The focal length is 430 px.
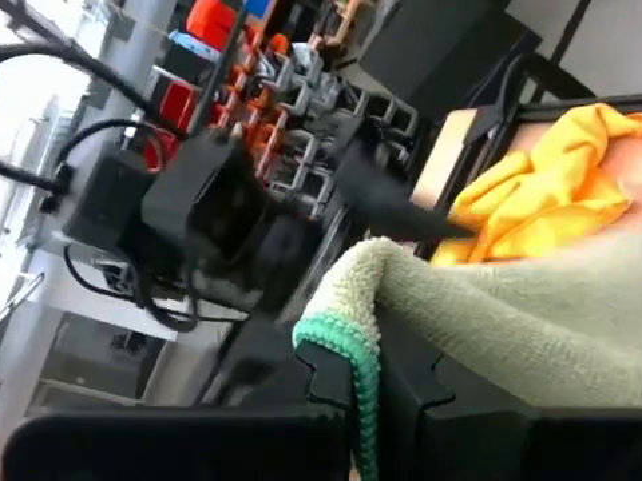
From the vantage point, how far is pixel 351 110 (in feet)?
7.310

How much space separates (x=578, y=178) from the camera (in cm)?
44.6

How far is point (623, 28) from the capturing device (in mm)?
1562

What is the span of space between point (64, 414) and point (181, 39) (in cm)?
226.6

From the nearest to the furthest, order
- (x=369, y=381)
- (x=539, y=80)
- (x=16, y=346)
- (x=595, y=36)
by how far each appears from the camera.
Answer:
(x=369, y=381) → (x=539, y=80) → (x=595, y=36) → (x=16, y=346)

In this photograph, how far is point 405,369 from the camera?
0.069 meters

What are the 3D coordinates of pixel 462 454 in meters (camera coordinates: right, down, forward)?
(0.015, 0.023, 0.047)

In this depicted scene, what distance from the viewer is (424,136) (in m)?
2.278

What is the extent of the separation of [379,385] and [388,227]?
14.4 cm

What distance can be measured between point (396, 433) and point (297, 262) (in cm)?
16.4

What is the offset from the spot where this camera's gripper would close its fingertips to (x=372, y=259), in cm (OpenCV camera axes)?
(0.6, -1.4, 0.3)

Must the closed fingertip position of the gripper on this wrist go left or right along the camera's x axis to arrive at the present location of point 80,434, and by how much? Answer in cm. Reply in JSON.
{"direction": "left", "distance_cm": 2.7}

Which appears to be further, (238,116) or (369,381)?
(238,116)

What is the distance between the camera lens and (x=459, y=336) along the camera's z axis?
0.115m

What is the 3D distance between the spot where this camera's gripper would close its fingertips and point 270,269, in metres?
0.124

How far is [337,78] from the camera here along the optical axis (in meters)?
2.164

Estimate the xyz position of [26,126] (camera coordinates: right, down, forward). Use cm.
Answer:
(-252.6, -97.9, 359.1)

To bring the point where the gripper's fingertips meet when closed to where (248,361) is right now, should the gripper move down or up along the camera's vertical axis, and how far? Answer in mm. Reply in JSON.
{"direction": "down", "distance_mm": 34}

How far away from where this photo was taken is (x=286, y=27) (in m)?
4.270

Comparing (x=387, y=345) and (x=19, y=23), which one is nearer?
(x=387, y=345)

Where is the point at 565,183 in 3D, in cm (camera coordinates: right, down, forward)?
(24.9, -5.8, 44.8)

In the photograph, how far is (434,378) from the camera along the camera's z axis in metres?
0.065

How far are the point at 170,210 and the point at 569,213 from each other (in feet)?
1.287

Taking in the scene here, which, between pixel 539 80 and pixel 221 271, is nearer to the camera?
pixel 221 271

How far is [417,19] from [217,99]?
0.962 metres

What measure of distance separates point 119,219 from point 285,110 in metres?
2.009

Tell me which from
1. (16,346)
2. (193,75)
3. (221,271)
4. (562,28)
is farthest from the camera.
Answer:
(16,346)
